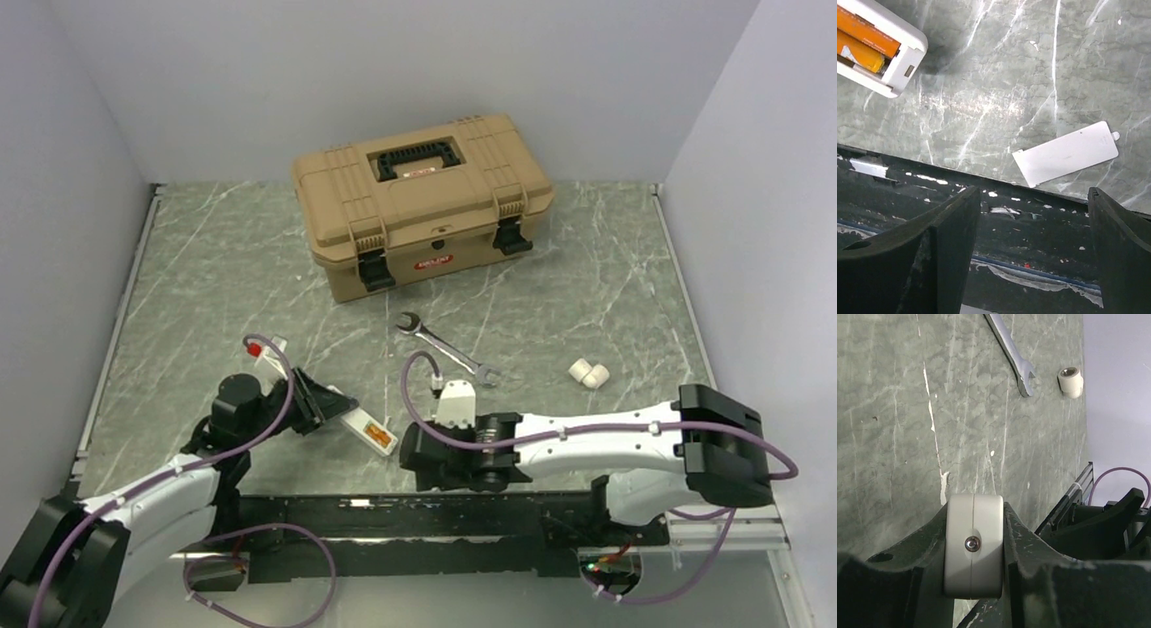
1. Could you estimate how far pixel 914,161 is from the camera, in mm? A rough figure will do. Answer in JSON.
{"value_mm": 214}
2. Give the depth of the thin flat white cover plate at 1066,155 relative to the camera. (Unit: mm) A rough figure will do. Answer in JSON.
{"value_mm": 172}
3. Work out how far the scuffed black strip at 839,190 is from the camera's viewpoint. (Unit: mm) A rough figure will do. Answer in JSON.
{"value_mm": 245}
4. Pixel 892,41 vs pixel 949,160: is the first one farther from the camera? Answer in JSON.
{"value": false}
